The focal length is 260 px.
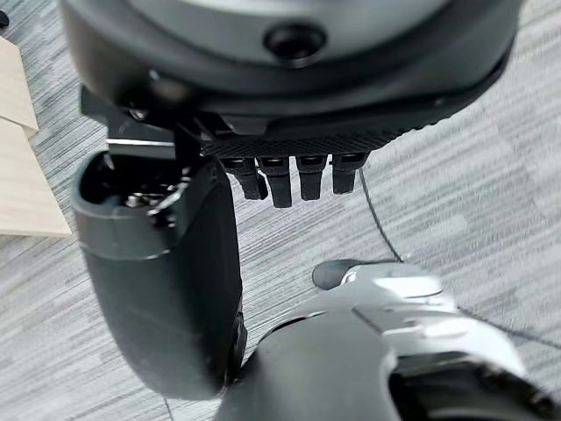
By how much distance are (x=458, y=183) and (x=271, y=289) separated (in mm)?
466

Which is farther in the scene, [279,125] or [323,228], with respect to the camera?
[323,228]

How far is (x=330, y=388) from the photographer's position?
0.197 ft

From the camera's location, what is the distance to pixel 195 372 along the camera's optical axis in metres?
0.068

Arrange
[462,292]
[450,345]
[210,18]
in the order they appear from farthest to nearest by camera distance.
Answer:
[462,292] > [450,345] > [210,18]

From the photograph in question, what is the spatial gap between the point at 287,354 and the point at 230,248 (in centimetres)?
3.6

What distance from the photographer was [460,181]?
55.2 cm

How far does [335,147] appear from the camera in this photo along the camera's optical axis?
8.0cm

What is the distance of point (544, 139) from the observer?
1.732 ft

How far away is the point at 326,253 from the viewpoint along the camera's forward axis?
593 millimetres

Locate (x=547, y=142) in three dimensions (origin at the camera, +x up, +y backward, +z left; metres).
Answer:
(0.156, -0.527, -0.542)

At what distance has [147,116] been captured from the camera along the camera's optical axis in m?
0.053

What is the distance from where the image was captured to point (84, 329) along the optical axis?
0.690m

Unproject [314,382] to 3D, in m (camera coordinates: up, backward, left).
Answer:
(-0.039, -0.063, -0.008)

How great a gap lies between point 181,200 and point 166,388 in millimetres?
58

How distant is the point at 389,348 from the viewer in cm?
6.6

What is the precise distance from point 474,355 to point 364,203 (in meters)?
0.546

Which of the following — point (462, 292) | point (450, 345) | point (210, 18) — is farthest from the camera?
point (462, 292)

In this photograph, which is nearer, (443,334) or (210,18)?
(210,18)

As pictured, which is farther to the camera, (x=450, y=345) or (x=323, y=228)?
(x=323, y=228)

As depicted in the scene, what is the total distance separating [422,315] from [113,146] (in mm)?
90

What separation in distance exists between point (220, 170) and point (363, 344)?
0.194 ft

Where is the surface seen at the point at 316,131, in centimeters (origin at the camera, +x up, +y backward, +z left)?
(2.2, -6.6, -0.9)
